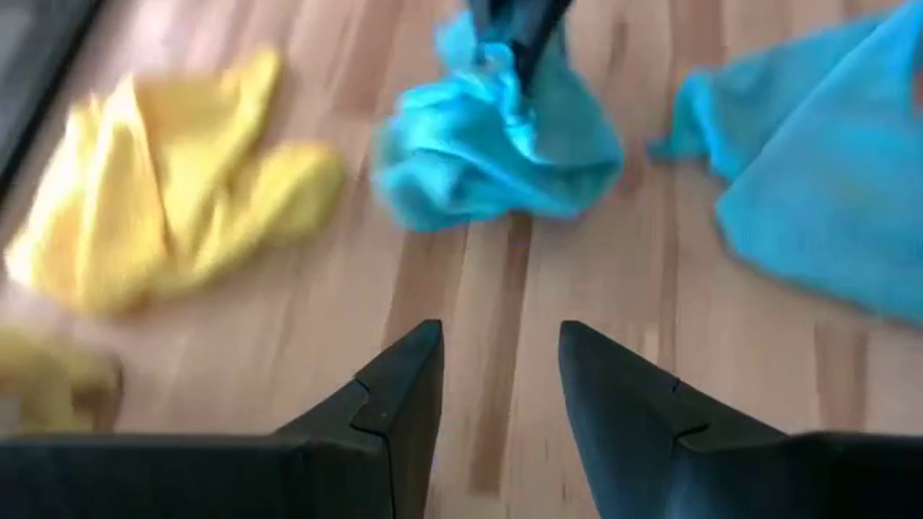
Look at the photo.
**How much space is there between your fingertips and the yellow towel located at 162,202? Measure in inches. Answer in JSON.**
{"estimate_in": 12.6}

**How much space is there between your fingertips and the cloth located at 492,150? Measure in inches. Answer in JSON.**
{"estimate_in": 7.1}

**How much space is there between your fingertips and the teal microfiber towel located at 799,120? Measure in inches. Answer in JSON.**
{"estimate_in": 12.8}

